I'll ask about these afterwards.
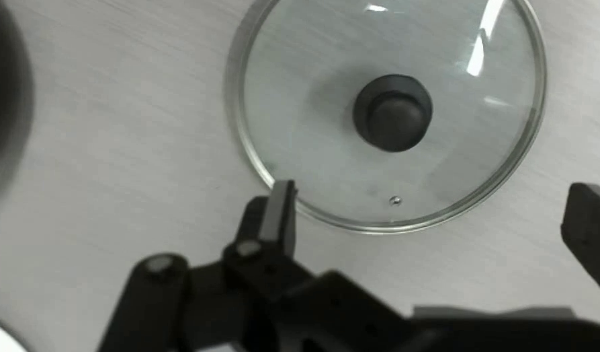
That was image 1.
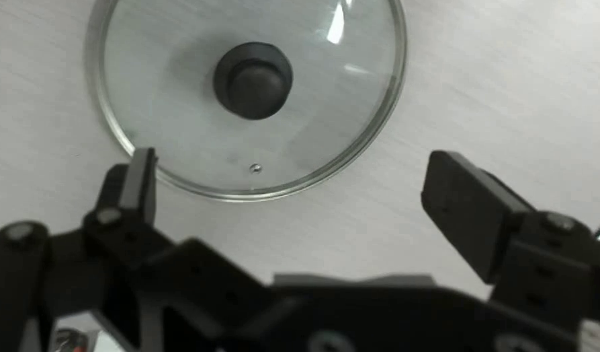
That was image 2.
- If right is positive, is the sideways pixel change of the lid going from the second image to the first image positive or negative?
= positive
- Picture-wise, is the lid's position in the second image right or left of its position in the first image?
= left
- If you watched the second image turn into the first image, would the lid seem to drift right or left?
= right
